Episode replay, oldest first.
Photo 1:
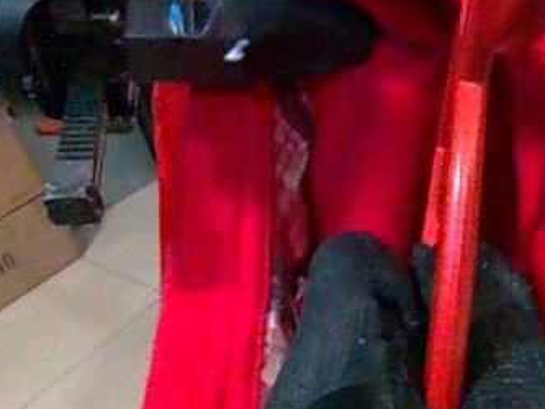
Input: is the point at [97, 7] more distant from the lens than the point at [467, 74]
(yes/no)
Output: Yes
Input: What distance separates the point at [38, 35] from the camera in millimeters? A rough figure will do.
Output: Roughly 184 millimetres from the viewpoint.
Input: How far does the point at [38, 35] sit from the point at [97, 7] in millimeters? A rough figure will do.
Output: They're about 19 millimetres apart.
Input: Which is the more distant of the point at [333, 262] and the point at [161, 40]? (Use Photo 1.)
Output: I think the point at [161, 40].
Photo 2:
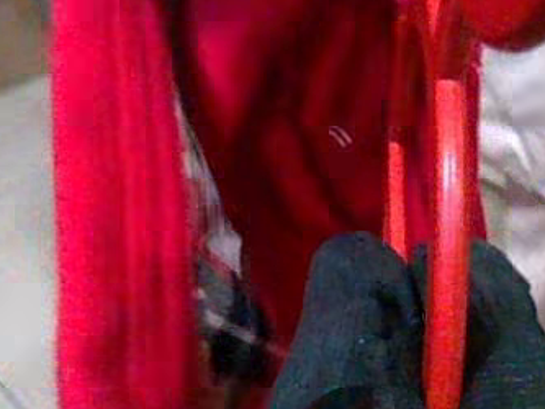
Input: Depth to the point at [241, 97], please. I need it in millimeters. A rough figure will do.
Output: 186 millimetres, roughly.
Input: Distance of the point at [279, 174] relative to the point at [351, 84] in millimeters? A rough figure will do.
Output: About 34 millimetres apart.
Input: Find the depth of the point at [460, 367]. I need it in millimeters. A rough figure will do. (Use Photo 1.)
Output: 62 millimetres from the camera.
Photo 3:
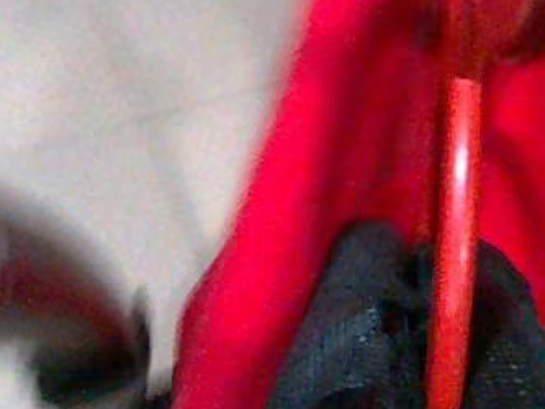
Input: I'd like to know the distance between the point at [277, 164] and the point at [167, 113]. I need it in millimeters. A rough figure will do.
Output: roughly 907 millimetres
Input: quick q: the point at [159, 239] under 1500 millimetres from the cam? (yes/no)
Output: Yes
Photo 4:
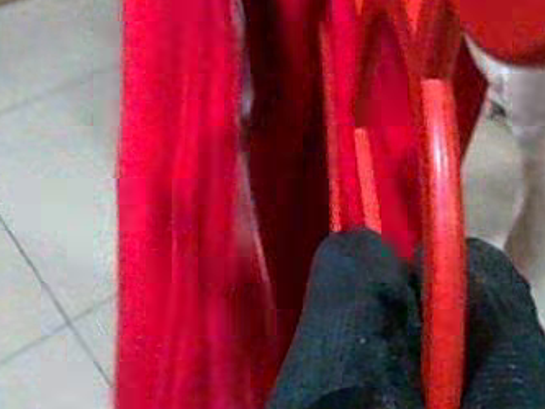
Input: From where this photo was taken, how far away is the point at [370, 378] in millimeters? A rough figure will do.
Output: Around 62 millimetres.
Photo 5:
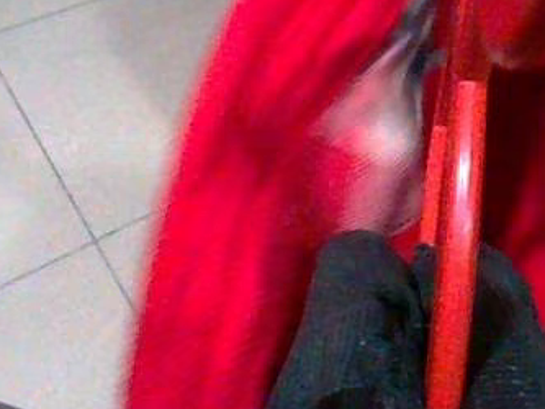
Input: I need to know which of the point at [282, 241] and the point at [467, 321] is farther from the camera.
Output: Farther: the point at [282, 241]
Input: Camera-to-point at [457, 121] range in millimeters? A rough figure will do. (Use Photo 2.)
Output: Around 70 millimetres.
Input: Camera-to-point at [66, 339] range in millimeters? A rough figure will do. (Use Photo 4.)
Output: It's about 960 millimetres away.
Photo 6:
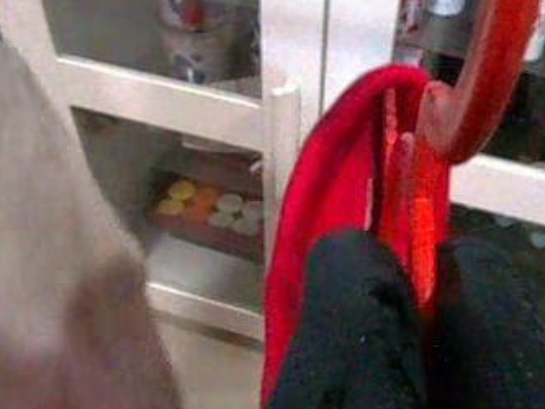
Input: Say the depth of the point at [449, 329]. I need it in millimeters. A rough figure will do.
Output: About 73 millimetres from the camera.
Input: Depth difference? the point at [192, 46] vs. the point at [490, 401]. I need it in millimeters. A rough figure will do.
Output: by 625 millimetres
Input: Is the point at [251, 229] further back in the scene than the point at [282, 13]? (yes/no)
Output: Yes
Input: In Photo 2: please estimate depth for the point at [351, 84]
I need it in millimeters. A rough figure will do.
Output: Roughly 187 millimetres from the viewpoint.
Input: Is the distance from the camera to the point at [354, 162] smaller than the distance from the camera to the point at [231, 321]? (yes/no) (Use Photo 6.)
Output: Yes
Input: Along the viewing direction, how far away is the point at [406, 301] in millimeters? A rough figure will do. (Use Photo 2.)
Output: 74 millimetres.
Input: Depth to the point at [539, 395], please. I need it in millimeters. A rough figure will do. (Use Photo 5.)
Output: Approximately 61 millimetres.
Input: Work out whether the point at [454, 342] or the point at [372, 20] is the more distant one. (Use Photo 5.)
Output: The point at [372, 20] is further away.
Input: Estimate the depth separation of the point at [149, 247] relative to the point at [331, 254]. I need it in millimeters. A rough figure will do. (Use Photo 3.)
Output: I'd say 776 millimetres.
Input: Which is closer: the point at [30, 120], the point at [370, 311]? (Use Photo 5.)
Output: The point at [370, 311] sits closer.
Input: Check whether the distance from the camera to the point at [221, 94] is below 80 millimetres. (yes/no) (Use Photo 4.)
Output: No
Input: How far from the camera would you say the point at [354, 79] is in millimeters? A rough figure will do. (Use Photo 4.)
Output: 149 millimetres, roughly.
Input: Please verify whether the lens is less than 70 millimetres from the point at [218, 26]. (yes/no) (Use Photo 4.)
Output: No
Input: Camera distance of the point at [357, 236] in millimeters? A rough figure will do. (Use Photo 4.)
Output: The depth is 89 millimetres.
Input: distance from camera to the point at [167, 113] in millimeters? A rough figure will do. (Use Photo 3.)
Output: Estimated at 964 millimetres.
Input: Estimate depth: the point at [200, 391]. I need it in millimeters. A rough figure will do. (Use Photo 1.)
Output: 185 millimetres.
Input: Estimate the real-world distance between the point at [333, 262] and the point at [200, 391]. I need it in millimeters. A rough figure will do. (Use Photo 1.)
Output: Around 116 millimetres, point to point.
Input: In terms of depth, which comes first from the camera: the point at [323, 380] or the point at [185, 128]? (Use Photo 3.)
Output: The point at [323, 380] is the nearer one.
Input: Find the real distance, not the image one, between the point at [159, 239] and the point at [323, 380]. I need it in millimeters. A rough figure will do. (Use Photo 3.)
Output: 817 millimetres or so.
